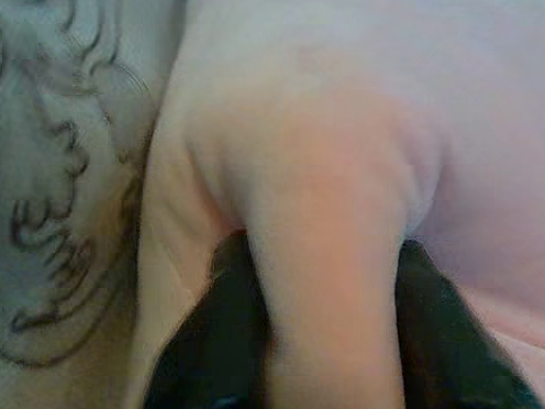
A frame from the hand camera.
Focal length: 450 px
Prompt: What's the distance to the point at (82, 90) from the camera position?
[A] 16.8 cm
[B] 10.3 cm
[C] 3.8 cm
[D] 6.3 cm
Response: B

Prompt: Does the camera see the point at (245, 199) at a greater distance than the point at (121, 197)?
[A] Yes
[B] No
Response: B

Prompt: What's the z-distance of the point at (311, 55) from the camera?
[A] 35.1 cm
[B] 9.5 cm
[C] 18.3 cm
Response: B

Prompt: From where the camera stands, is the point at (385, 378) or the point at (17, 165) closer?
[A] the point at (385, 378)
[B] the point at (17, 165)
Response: A

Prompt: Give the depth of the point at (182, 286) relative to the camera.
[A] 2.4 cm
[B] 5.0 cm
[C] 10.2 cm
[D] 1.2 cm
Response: C

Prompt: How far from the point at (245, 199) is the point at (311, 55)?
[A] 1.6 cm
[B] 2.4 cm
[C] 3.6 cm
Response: C

